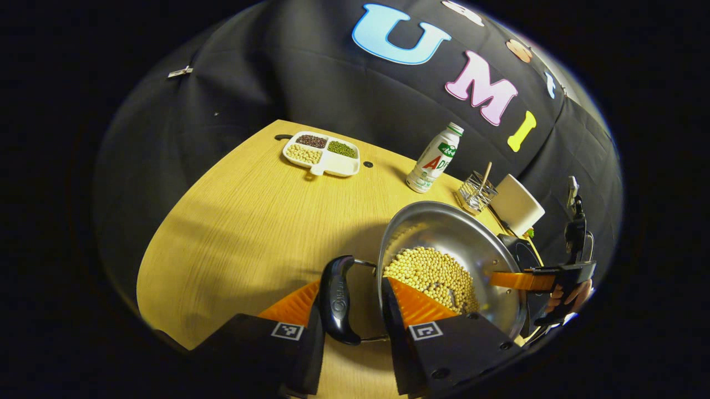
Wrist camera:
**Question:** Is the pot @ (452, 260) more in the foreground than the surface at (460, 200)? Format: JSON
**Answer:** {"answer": true}

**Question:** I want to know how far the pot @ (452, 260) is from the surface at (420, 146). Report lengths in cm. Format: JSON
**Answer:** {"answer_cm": 52.9}

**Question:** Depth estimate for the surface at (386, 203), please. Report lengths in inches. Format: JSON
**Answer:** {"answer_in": 12.9}

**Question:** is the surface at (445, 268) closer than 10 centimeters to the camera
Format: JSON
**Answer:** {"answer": false}

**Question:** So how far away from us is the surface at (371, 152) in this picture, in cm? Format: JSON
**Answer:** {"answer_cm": 50.4}

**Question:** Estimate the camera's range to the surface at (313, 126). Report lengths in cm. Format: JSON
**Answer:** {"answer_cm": 52.3}

